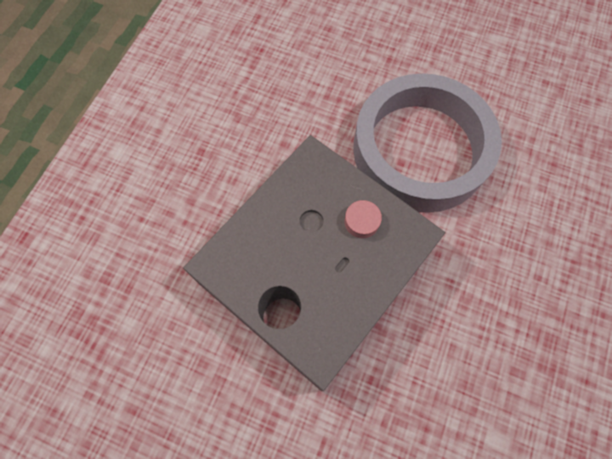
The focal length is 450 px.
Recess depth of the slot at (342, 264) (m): 0.003m
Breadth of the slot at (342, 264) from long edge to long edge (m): 0.005m
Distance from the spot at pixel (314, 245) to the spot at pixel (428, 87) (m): 0.149m
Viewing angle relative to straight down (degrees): 20 deg
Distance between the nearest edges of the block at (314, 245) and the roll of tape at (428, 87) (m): 0.010m
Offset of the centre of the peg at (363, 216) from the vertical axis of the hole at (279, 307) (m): 0.070m
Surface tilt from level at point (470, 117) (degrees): 90 deg
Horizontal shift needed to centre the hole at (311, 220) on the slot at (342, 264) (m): 0.033m
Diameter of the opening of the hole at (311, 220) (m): 0.015m
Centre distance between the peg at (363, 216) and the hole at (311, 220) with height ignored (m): 0.030m
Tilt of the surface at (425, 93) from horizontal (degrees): 90 deg
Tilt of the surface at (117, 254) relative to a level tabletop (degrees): 0 deg
